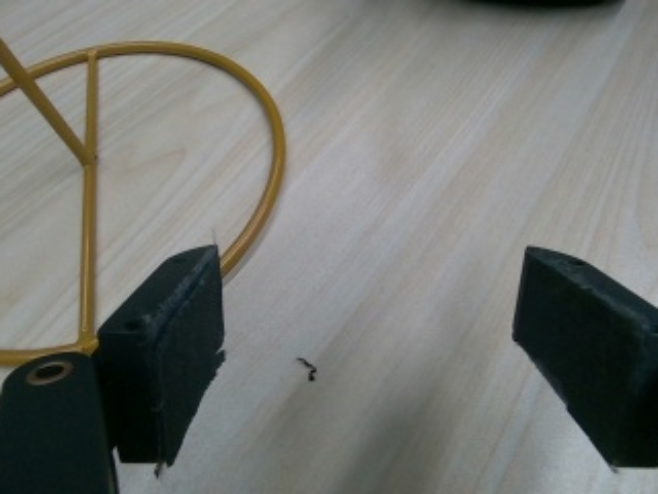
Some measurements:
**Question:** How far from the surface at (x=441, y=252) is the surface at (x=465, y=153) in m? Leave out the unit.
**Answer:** 0.047

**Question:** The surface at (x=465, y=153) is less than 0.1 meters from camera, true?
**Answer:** no

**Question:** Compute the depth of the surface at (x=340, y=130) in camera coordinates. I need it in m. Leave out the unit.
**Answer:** 0.187

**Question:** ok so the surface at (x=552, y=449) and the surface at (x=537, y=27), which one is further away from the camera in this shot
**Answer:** surface at (x=537, y=27)

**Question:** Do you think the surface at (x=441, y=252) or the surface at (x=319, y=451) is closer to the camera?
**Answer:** surface at (x=319, y=451)

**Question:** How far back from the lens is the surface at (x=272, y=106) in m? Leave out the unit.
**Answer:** 0.192

